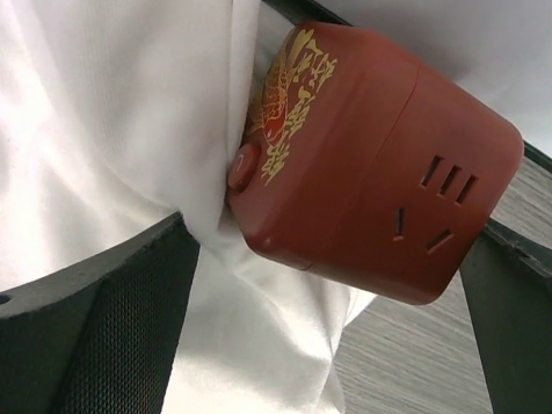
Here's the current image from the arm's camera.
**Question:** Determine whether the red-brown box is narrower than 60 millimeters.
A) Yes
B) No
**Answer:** B)

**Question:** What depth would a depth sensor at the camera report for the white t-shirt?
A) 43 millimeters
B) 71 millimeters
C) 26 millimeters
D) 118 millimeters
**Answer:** D)

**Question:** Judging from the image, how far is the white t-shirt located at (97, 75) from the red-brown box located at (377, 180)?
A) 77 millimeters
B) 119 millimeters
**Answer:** A)

